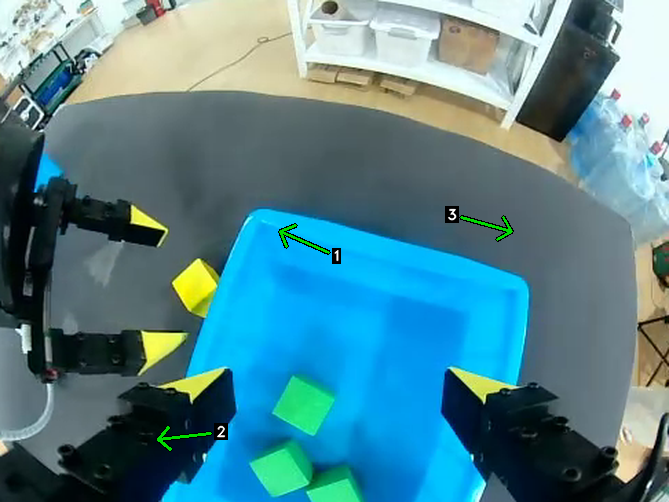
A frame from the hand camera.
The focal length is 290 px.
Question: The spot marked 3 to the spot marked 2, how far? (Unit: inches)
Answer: approx. 10.9 inches

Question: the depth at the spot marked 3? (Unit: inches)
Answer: approx. 8.9 inches

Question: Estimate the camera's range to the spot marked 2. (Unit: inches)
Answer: approx. 2.0 inches

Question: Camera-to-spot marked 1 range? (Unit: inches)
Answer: approx. 6.6 inches

